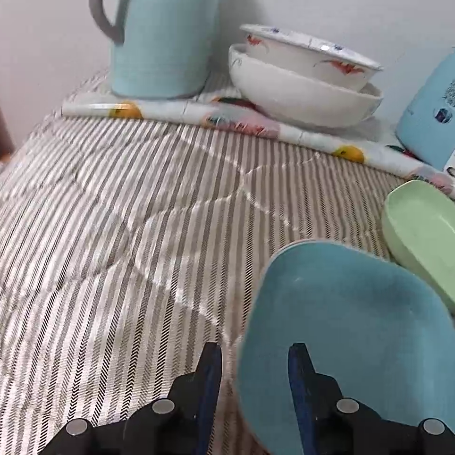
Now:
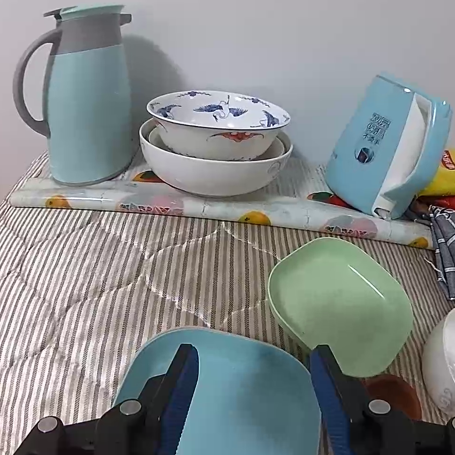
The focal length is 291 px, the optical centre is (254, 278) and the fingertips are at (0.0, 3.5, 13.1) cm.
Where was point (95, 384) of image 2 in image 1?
[191, 311]
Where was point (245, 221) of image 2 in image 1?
[340, 155]
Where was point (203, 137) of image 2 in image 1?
[310, 62]
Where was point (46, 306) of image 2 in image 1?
[114, 214]
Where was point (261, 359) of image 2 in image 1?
[395, 282]
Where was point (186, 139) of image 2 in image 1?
[290, 62]
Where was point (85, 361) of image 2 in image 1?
[175, 281]
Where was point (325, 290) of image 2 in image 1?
[422, 232]
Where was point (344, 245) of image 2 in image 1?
[435, 192]
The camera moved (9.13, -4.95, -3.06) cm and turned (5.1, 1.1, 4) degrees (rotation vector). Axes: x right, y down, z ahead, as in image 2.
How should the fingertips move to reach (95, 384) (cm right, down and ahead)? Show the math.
Same point in image 1: (191, 311)
Lens distortion: too large to triangulate
Depth ≈ 20.1 cm
Right of the camera ≈ -13.0 cm
Down from the camera ≈ 8.7 cm
Offset = (right, down, depth) − fingertips = (-13.0, 8.7, 20.1) − (0.0, 3.5, 13.1) = (-13.0, 5.2, 7.0) cm
Would closing now pinch that exact spot? no
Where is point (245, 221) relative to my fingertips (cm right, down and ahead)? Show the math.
Same point in image 1: (340, 155)
Lens distortion: too large to triangulate
Depth ≈ 33.6 cm
Right of the camera = (x − centre x) × depth / focal length = (245 − 254) × 33.6 / 291 = -1.0 cm
Down from the camera = (y − centre y) × depth / focal length = (221 − 278) × 33.6 / 291 = -6.6 cm
Offset = (right, down, depth) − fingertips = (-1.0, -6.6, 33.6) − (0.0, 3.5, 13.1) = (-1.0, -10.1, 20.5) cm
Would closing now pinch that exact spot? no
